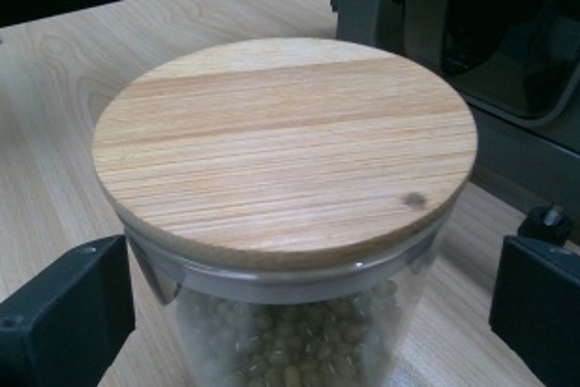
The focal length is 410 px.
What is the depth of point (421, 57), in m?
0.173
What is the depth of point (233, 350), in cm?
9.3
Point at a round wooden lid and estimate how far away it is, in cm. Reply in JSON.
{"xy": [284, 147], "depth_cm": 8.4}
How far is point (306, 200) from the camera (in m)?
0.073
